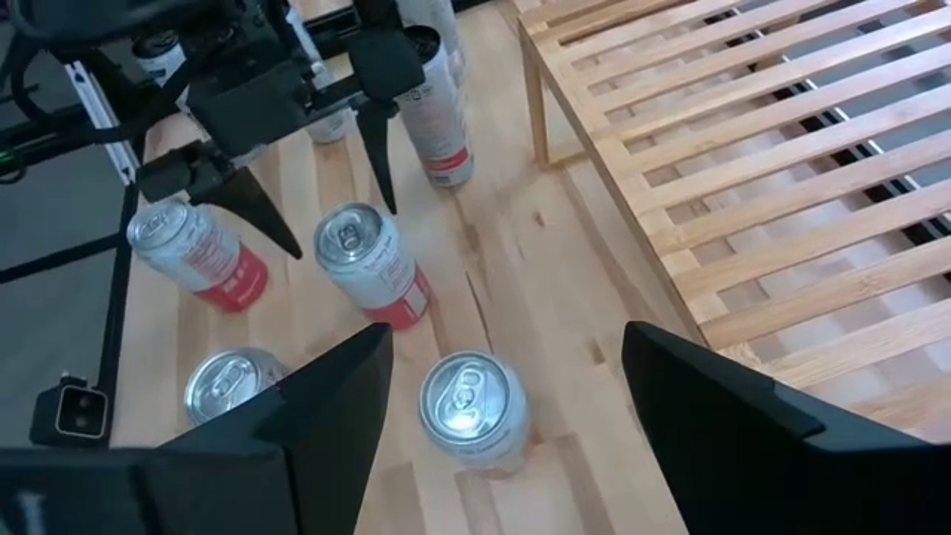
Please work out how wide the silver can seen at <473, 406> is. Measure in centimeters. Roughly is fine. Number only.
7
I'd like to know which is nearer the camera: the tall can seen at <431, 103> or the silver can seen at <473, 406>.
silver can
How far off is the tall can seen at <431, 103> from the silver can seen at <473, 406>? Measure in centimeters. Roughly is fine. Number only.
26
